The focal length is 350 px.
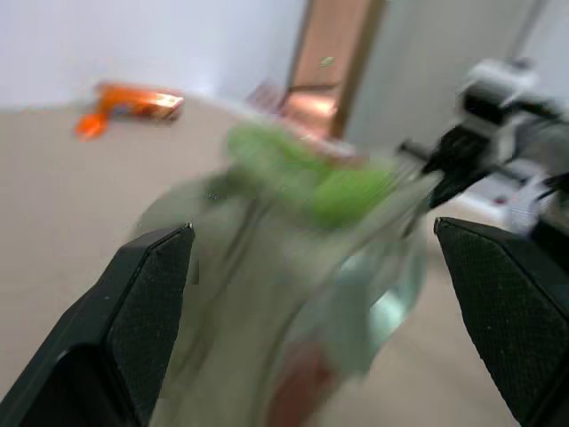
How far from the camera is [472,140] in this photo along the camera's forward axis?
315 millimetres

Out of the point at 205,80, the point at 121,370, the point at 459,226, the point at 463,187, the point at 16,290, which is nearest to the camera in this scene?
the point at 121,370

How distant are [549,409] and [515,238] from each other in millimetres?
34

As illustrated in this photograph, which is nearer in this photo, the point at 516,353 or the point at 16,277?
the point at 516,353

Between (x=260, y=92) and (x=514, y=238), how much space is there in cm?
120.4

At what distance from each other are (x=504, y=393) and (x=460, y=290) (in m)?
0.025

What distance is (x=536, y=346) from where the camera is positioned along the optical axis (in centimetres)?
6.3

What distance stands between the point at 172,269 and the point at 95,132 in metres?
0.536

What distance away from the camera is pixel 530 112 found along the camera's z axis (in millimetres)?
296

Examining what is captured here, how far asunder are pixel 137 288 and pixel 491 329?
0.075 m

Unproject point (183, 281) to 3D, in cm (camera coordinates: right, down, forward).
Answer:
(-2.7, 1.9, 9.5)

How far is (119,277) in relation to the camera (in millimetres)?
69

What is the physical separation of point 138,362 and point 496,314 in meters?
0.074

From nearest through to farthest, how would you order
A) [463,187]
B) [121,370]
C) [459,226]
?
[121,370]
[459,226]
[463,187]

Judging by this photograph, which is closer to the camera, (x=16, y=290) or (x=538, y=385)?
(x=538, y=385)

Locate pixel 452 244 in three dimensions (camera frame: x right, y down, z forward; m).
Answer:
(0.046, 0.009, 0.096)

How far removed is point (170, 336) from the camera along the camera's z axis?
8.2 cm

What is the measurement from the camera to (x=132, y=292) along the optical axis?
66 mm

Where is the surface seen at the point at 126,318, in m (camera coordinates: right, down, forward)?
(-0.028, 0.019, 0.063)

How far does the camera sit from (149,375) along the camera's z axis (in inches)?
2.77

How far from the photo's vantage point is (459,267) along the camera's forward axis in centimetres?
9.1

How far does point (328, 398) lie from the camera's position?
0.822 ft

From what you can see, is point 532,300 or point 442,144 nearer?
point 532,300
